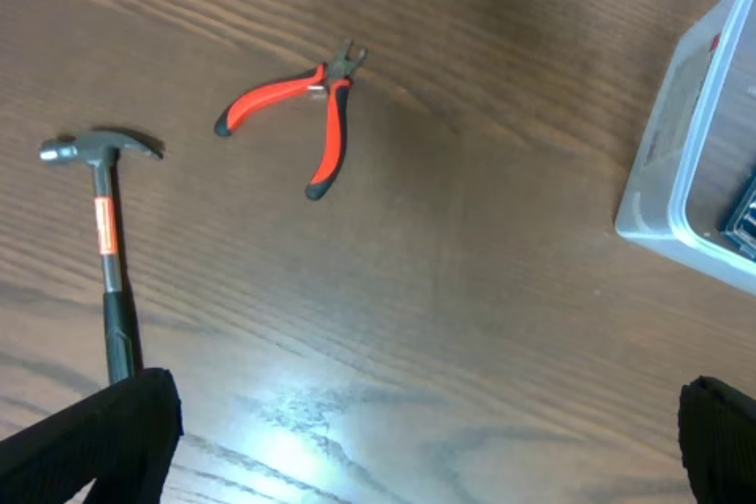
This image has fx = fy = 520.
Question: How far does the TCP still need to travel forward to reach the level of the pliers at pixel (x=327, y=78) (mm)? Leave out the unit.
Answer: 285

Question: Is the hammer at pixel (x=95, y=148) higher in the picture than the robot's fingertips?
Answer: yes

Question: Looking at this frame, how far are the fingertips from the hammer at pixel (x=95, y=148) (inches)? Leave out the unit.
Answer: 12.6

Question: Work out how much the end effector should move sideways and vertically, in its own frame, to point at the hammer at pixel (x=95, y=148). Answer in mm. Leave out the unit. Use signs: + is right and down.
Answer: (-212, 29)

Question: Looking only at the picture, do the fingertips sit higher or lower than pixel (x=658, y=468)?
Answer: higher

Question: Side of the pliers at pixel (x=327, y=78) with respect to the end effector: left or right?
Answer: left

